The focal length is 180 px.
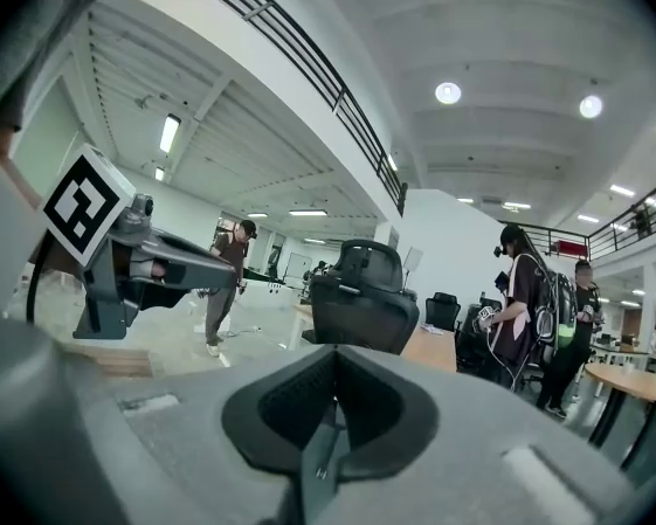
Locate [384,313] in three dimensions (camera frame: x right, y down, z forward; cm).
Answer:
(19.6, 18.3, 59.2)

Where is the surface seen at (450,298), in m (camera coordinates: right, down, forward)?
(2.063, 0.636, 2.581)

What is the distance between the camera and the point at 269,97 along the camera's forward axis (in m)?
1.039

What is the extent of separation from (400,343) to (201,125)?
118.76 inches

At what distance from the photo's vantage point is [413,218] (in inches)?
151.42

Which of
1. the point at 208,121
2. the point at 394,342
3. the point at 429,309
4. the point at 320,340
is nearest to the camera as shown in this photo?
the point at 394,342

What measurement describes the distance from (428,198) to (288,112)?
3776 mm

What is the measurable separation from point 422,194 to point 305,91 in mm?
3683

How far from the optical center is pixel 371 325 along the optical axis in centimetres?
62.6

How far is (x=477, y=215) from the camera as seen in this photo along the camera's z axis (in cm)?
299.8

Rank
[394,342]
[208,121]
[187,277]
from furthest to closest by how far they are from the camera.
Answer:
[208,121]
[394,342]
[187,277]

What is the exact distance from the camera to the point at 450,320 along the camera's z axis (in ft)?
8.287

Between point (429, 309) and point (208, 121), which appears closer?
point (208, 121)

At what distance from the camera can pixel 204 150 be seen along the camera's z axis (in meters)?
2.282

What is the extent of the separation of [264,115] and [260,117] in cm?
8.2

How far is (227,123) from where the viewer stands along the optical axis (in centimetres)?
161.8

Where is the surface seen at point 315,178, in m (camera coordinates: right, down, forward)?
(-0.211, -1.316, 2.588)

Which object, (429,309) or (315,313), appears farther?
(429,309)

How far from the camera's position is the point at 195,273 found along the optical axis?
0.501 feet

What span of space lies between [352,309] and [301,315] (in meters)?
0.539

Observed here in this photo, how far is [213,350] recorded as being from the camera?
1.884 metres

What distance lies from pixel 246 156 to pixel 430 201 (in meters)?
3.968
